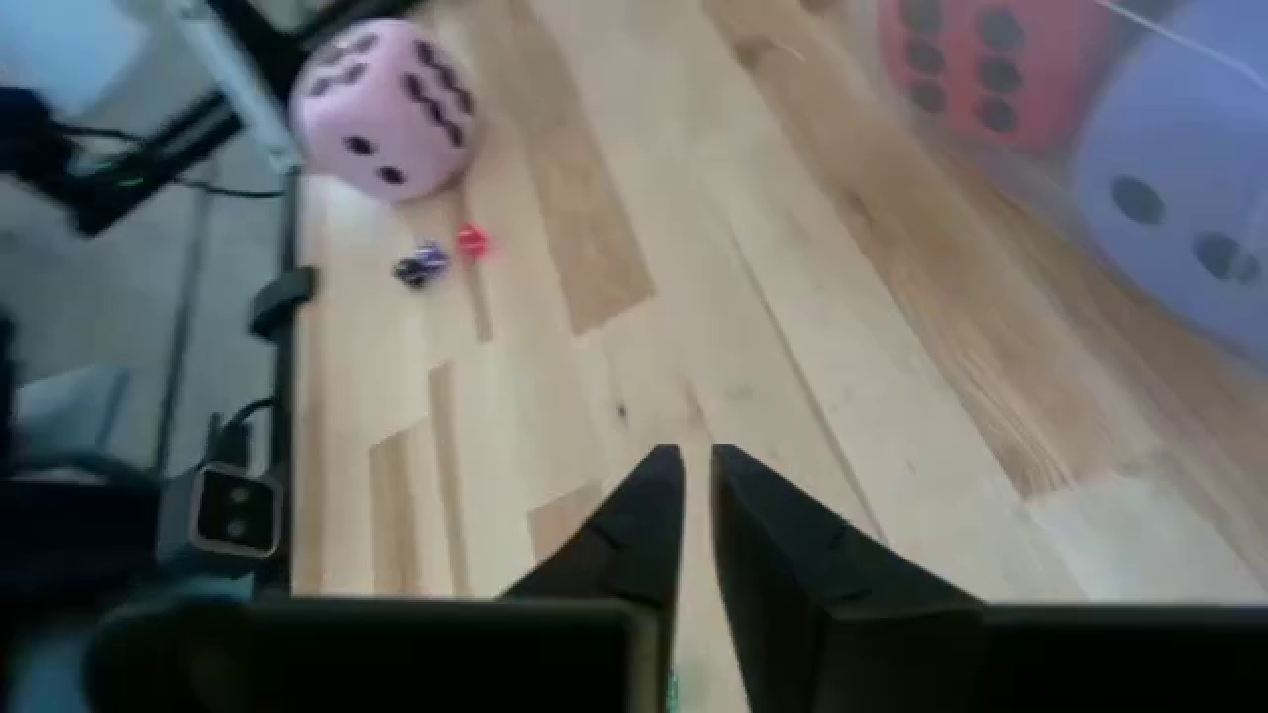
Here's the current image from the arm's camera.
Give your best guess for how wide the pink die is.
10.3 centimetres
